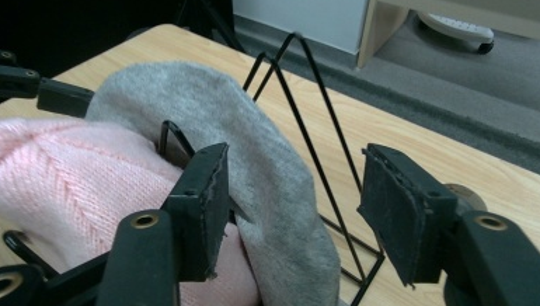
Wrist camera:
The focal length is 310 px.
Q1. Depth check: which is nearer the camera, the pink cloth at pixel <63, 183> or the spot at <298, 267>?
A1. the pink cloth at pixel <63, 183>

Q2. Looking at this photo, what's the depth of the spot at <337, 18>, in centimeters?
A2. 135.2 centimeters

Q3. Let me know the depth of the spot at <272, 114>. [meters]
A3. 0.390 meters

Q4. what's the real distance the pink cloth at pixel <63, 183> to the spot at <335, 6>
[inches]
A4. 56.5 inches

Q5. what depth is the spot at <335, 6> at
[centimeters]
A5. 131.9 centimeters

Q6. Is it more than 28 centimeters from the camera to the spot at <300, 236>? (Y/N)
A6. N

